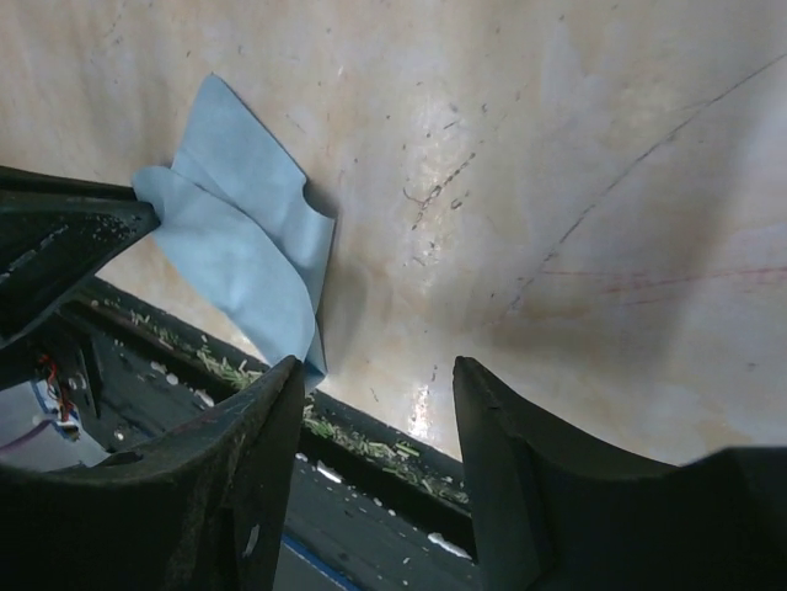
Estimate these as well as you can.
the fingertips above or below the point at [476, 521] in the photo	above
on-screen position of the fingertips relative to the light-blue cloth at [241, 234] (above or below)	below
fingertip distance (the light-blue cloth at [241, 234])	9.7 centimeters
